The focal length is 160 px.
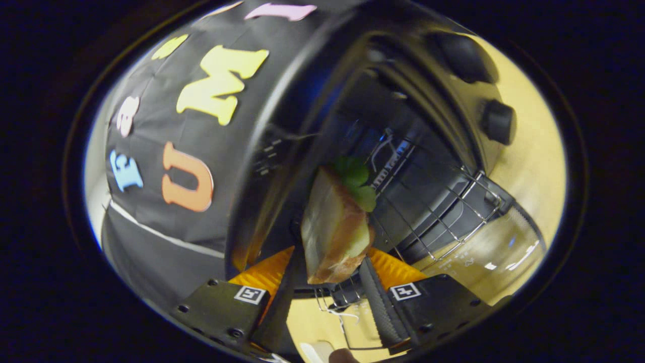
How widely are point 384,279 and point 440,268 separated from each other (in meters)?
0.104

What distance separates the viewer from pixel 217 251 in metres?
0.689

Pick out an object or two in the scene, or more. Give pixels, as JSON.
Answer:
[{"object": "open toaster oven", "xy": [403, 166]}]

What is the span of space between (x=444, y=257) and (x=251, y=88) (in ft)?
2.106

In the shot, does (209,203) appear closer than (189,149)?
No

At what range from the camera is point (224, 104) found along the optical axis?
404 millimetres

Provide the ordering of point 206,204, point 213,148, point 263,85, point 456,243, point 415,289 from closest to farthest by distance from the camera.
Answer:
point 415,289 < point 456,243 < point 263,85 < point 213,148 < point 206,204

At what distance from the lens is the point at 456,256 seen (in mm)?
117

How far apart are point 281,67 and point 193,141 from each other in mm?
433

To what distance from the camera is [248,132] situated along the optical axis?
1.539 feet

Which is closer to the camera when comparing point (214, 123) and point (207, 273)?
point (214, 123)

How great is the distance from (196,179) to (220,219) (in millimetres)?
226

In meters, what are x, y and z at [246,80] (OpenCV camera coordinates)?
(-0.261, -0.401, 0.378)

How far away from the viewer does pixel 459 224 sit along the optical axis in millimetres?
130

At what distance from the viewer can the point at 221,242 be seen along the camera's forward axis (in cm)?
66.6

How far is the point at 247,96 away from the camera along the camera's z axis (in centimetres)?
40.8

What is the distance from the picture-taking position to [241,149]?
491 mm

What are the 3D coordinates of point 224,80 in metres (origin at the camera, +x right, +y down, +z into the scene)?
(-0.347, -0.421, 0.357)
